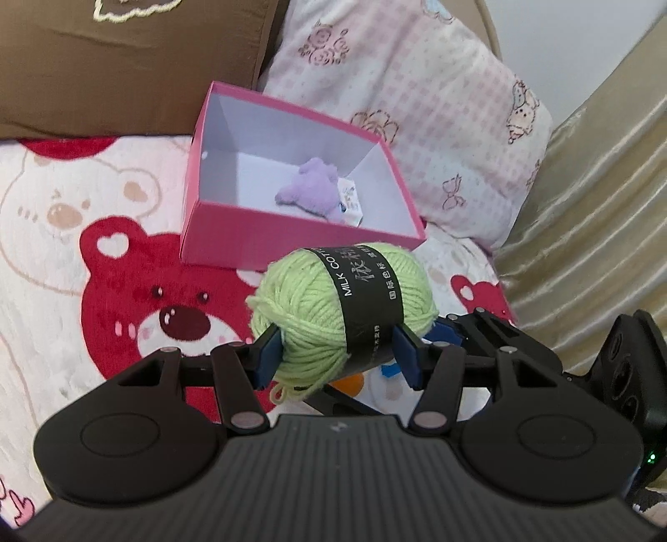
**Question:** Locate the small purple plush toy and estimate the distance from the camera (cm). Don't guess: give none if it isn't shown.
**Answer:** (311,187), 43.7 cm

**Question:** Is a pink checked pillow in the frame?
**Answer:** yes

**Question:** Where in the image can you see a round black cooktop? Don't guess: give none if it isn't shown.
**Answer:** none

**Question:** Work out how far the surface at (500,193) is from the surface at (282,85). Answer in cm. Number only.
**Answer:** 50.1

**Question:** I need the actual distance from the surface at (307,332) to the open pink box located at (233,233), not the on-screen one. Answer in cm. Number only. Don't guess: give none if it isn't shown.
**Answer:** 18.3

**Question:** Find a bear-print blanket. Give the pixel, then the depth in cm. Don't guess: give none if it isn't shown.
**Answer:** (104,266), 25.7 cm

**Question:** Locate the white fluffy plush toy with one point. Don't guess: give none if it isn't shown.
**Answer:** none

